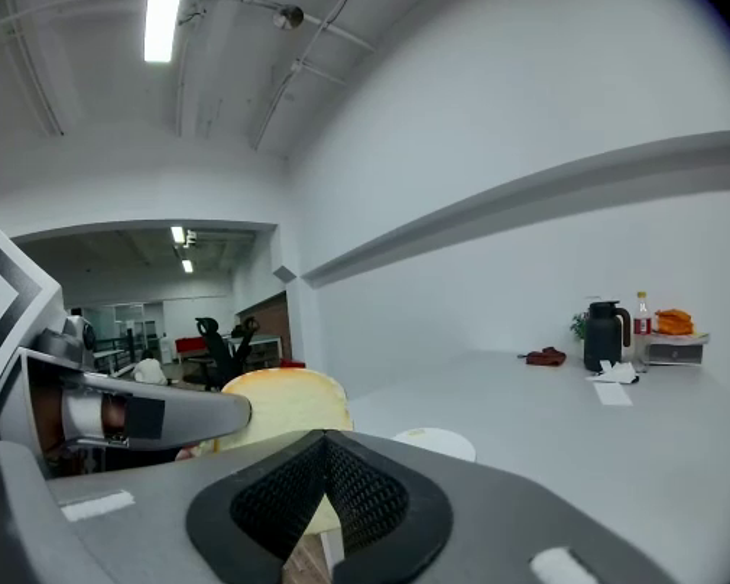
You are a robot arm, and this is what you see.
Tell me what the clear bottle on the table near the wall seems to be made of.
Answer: It seems to be made of clear plastic or glass.
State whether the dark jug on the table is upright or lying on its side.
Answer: Standing upright
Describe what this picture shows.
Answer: A gripper with dark textured fingers is in front of a white table holding a dark jug, a bottle and some cloths, with a bread-shaped object nearby and an office area in the background.
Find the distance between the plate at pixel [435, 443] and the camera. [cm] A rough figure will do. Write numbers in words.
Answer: thirty-three centimetres
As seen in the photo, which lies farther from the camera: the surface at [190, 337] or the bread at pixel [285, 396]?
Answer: the surface at [190, 337]
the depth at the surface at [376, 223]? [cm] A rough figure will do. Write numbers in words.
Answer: one hundred thirty-five centimetres
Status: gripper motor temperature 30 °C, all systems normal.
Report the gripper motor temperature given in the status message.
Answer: The gripper motor temperature is 30 °C.
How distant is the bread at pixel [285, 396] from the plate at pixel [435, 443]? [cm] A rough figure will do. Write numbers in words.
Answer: thirty-three centimetres
